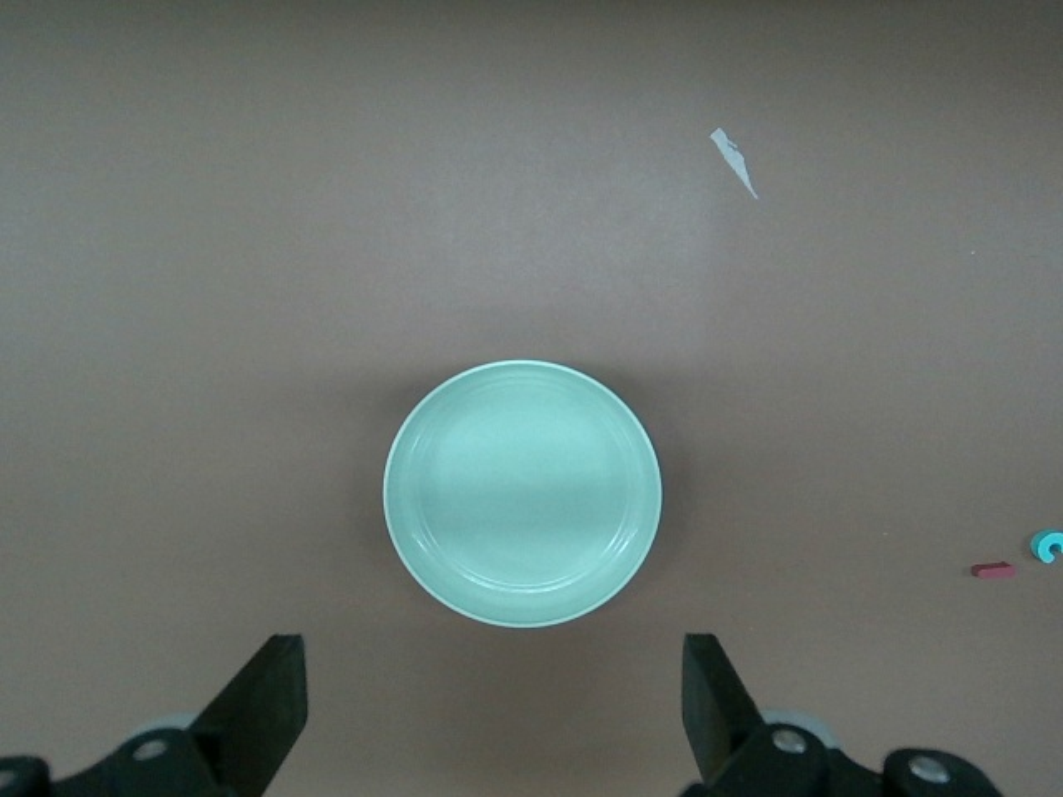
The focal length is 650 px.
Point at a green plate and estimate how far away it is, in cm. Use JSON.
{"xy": [522, 477], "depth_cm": 47.8}
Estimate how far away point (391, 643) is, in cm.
50.7
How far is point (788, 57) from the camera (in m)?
0.43
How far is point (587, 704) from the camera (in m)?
0.51
